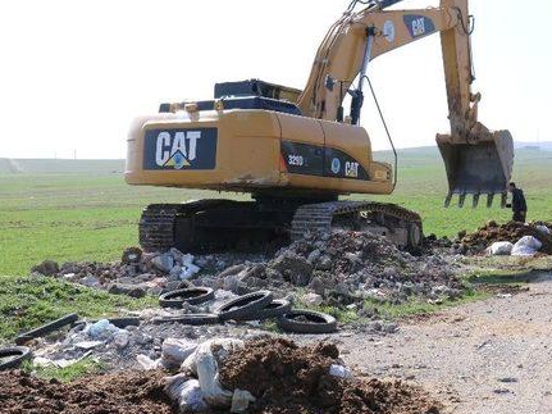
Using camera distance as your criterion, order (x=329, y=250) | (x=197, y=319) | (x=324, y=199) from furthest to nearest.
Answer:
1. (x=324, y=199)
2. (x=329, y=250)
3. (x=197, y=319)

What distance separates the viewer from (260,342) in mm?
8342

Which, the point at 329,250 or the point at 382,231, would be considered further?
the point at 382,231

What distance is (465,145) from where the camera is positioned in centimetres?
2321

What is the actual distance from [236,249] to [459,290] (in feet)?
20.8

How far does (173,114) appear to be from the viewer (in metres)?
18.3

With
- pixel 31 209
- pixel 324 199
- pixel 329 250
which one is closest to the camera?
pixel 329 250

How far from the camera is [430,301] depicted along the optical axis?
14523 mm

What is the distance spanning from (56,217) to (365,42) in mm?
29583

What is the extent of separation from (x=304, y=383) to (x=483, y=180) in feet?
52.4

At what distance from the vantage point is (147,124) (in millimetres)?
18378

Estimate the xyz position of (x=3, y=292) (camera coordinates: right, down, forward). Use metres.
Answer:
(-3.29, 1.04, 12.65)

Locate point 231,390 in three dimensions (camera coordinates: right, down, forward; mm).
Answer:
(-332, 1360, 7716)

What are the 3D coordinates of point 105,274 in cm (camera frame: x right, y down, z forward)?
(-286, 114, 1750)

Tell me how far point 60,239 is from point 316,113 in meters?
15.4

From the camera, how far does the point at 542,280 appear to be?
17.3 metres

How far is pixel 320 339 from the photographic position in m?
11.4

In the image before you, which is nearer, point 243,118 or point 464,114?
point 243,118

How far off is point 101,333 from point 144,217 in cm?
1006

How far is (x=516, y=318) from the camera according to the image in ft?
41.9

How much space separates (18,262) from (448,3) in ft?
38.1

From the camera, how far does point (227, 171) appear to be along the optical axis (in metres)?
17.4

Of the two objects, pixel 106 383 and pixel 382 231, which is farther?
pixel 382 231
